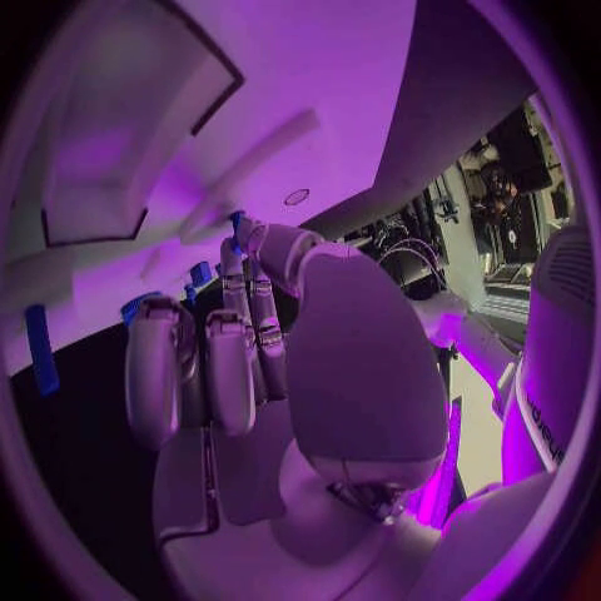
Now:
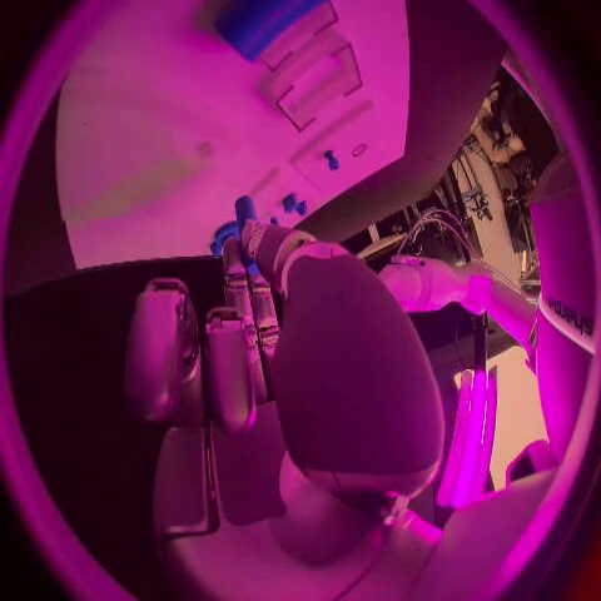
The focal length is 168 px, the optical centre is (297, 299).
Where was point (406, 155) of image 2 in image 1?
[375, 185]
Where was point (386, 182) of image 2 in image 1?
[346, 212]
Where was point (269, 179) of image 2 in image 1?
[156, 265]
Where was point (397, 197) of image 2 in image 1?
[361, 219]
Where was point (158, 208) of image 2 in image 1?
out of view
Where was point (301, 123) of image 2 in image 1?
[127, 233]
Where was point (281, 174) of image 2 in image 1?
[170, 256]
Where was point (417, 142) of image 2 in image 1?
[394, 170]
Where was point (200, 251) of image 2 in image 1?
[117, 323]
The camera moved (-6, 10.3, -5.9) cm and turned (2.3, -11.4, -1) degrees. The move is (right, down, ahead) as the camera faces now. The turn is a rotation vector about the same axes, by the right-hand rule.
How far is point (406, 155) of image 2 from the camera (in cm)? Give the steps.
Match in image 1: (375, 185)
Lens distortion: too large to triangulate
Depth ≈ 23.5 cm
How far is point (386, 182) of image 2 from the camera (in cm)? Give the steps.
Match in image 1: (346, 212)
Lens distortion: too large to triangulate
Depth ≈ 31.6 cm
